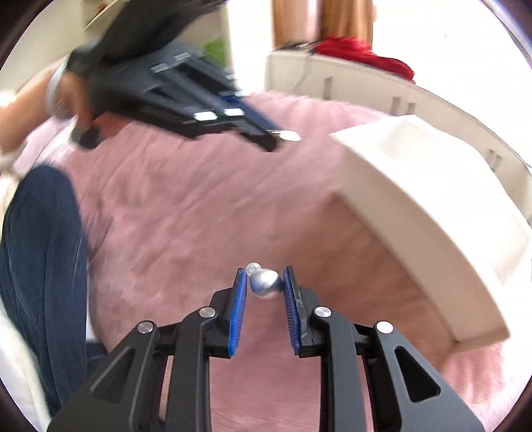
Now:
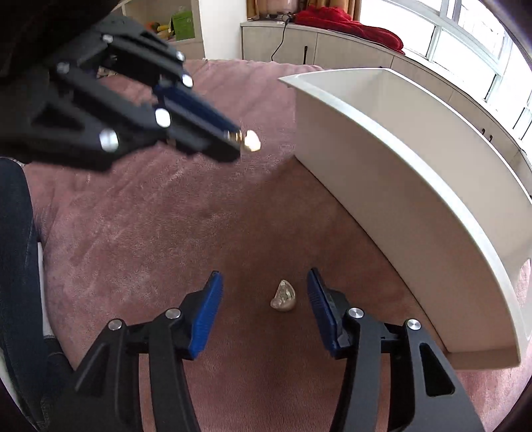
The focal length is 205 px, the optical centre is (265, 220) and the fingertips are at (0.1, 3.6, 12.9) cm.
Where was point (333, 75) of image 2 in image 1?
[368, 128]
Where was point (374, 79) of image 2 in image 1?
[398, 127]
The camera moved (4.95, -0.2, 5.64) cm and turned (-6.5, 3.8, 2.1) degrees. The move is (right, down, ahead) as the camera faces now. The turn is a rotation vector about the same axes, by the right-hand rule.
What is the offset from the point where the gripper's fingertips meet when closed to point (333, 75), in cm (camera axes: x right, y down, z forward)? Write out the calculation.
In image 1: (368, 128)
Lens distortion: too large to triangulate
Estimated depth: about 16.0 cm
Right of the camera: about 6.9 cm
Down from the camera: about -14.8 cm
Offset = (right, down, depth) - fingertips = (6.9, -14.8, 16.0) - (0.1, 3.6, 12.9) = (6.8, -18.4, 3.1) cm
Is that point where the fingertips would close? no
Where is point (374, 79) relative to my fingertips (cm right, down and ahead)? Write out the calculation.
In image 1: (398, 127)
Lens distortion: too large to triangulate
Estimated depth: about 18.4 cm
Right of the camera: about 13.7 cm
Down from the camera: about -17.8 cm
Offset = (right, down, depth) - fingertips = (13.7, -17.8, 18.4) - (0.1, 3.6, 12.9) = (13.6, -21.4, 5.5) cm
Is that point where the fingertips would close? no
